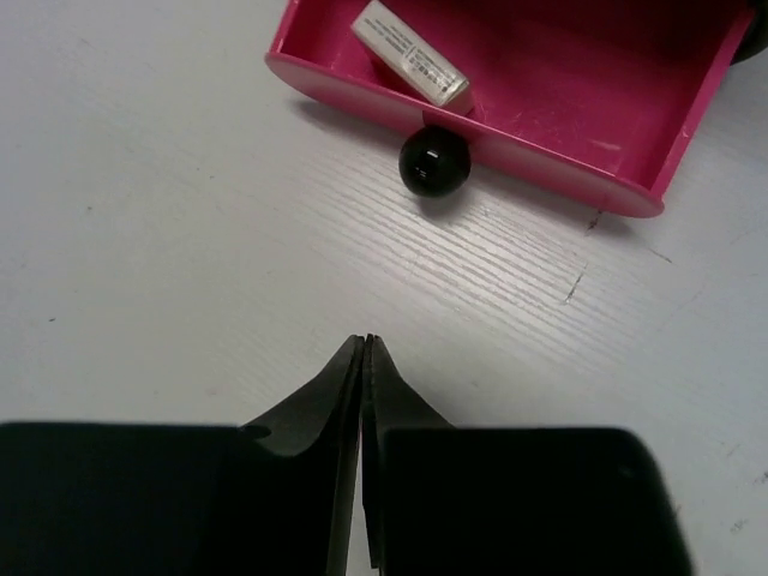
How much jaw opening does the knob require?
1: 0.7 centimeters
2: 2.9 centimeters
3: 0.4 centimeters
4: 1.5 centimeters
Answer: 2: 2.9 centimeters
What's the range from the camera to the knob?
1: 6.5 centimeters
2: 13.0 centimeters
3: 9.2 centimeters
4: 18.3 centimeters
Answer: 4: 18.3 centimeters
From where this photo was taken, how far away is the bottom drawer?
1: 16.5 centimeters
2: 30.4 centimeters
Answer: 1: 16.5 centimeters
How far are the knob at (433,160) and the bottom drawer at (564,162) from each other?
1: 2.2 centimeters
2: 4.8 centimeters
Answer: 2: 4.8 centimeters
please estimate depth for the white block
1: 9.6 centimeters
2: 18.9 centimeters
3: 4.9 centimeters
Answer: 2: 18.9 centimeters
